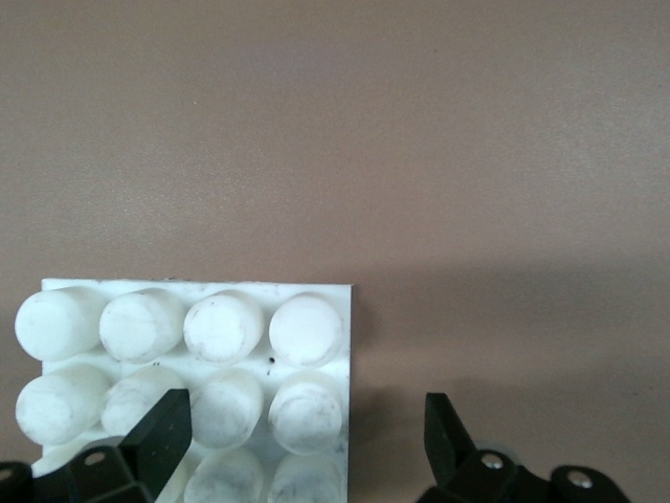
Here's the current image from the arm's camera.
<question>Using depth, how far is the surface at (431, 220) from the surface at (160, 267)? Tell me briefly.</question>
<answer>It comes to 5 inches.</answer>
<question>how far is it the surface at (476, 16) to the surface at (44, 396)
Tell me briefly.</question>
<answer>Close to 9 inches.</answer>
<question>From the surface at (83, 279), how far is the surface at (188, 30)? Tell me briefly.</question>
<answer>They're about 4 inches apart.</answer>
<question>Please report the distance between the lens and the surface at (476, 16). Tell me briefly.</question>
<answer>Depth: 6 inches.</answer>
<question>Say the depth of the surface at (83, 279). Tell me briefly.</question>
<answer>7 inches from the camera.</answer>
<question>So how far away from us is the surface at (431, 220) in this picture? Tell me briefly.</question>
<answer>Maybe 7 inches.</answer>
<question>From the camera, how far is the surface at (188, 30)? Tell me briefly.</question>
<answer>That's 7 inches.</answer>
